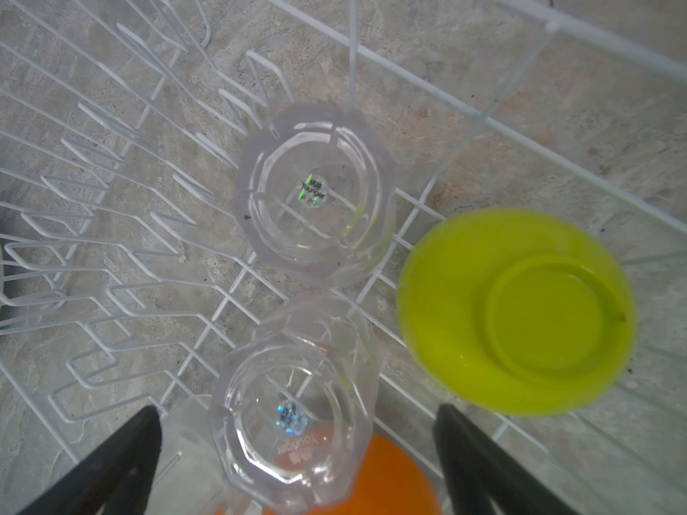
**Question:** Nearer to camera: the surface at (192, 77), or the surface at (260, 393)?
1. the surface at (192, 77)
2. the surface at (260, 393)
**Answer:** 2.

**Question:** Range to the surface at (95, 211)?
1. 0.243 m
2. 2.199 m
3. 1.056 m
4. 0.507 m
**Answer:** 1.

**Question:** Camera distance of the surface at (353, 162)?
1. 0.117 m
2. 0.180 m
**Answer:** 1.

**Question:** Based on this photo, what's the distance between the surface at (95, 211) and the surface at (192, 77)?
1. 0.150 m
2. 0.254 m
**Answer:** 1.

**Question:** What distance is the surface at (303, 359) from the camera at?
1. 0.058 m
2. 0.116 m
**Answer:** 2.

